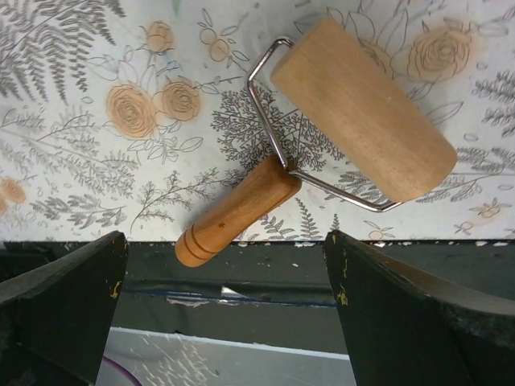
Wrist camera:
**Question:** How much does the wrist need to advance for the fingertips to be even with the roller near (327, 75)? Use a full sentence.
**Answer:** Along where the gripper points, the separation between its tips and the roller near (327, 75) is 0.060 m.

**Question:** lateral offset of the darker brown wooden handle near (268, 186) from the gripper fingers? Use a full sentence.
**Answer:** The horizontal offset in the image from the tool tip to the darker brown wooden handle near (268, 186) is 0.025 m right.

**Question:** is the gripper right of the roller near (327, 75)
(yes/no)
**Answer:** No.

